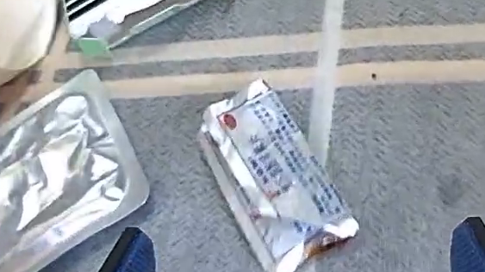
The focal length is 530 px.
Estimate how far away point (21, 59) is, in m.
0.195
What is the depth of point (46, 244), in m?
0.155
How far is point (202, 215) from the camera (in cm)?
16.2
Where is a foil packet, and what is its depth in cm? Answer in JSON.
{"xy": [287, 205], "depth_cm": 14.4}
